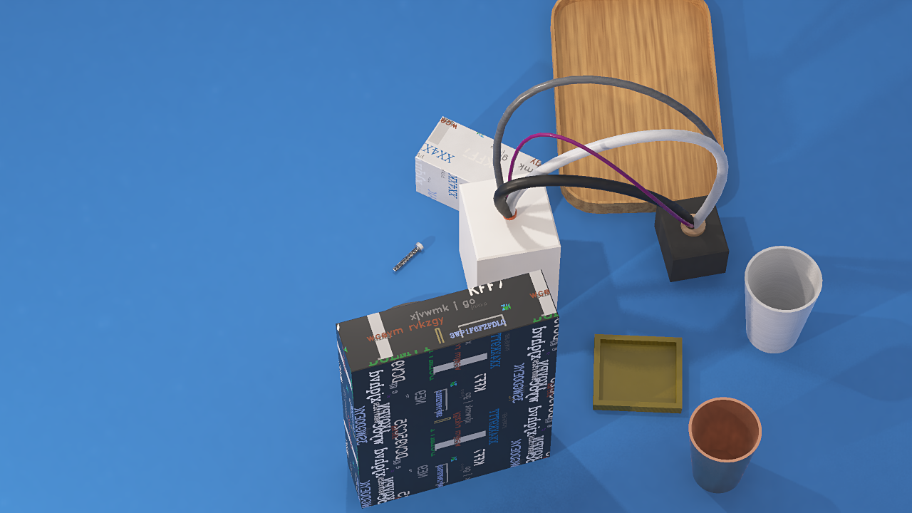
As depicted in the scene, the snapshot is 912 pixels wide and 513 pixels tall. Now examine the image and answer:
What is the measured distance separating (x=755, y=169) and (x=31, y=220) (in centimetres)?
83.0

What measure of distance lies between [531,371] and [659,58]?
0.59m

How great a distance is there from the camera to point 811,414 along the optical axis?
271.3 centimetres

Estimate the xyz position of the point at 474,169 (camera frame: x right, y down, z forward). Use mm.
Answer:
(21, -97, 2793)

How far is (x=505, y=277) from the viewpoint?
106.06 inches

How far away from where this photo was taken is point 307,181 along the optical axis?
9.418 feet

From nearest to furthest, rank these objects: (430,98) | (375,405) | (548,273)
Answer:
1. (375,405)
2. (548,273)
3. (430,98)

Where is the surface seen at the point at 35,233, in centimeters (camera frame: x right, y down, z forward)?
(-47.7, -2.6, 283.5)

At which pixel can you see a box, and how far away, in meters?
[449,387], 2.484 meters

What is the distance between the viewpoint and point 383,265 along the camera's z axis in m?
2.81

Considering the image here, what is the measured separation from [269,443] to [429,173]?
0.36 metres

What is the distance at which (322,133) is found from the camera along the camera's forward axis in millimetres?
2905

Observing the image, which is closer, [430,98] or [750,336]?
[750,336]

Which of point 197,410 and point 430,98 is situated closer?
point 197,410

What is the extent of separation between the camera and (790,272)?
2721mm

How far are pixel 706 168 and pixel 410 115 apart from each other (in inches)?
13.78

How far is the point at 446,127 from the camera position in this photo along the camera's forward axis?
2.82 meters

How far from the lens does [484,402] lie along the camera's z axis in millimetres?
2532
